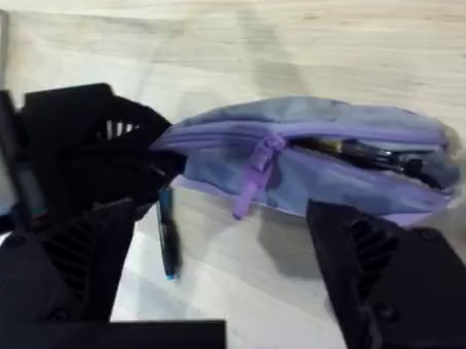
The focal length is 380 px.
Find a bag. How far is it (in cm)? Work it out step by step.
Pixel: (317, 177)
Edges: (183, 154), (455, 164)
Apparent size = sqrt((455 - 183)^2 + (164 - 154)^2) = 272 px
Actual size ≈ 17.4 cm
Distance = focal length * actual size / apparent size = 380 * 17.4 / 272 = 24.3 cm
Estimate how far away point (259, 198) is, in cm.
25.9
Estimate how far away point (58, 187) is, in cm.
19.5
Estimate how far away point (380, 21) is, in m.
0.292
